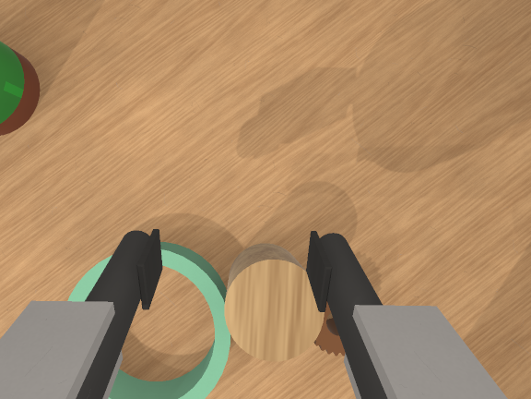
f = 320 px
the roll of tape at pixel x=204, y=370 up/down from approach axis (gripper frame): Down: 8.9 cm
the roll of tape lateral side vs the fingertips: Left
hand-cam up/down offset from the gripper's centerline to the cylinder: Down: 3.4 cm
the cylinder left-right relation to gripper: Right
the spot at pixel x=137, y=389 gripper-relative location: Left: 5.7 cm / down: 10.9 cm / forward: 1.8 cm
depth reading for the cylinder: 14.6 cm
